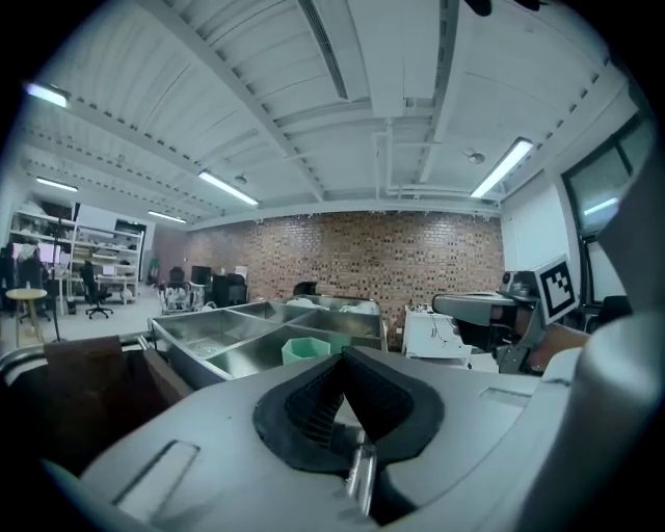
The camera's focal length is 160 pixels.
The green cup @ (308, 351) sits 0.22 m from the camera.
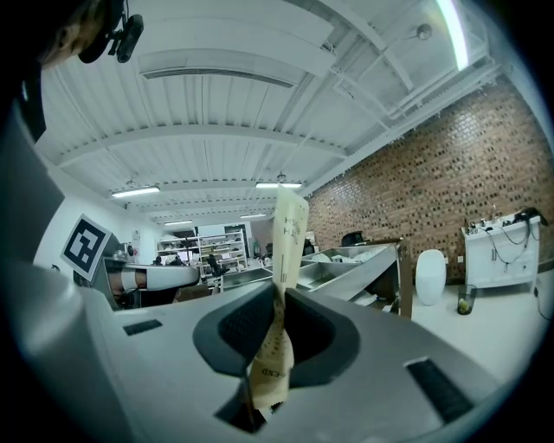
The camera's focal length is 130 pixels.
The slim cream packet @ (289, 234) sits 0.11 m from the camera.
